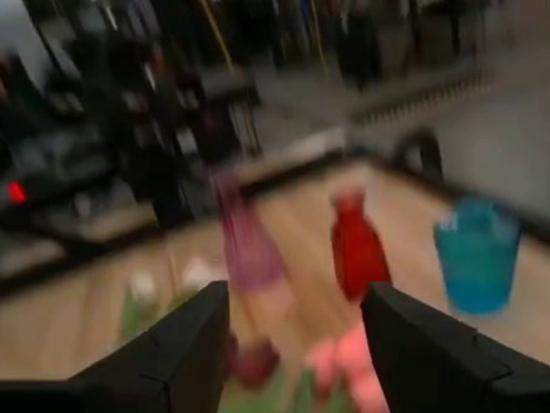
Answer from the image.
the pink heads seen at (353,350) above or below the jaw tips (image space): below
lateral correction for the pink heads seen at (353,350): right by 6.6 cm
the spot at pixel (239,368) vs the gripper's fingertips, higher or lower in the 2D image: lower
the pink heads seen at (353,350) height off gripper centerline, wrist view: down by 16.0 cm
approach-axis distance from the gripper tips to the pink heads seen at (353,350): 18.6 cm
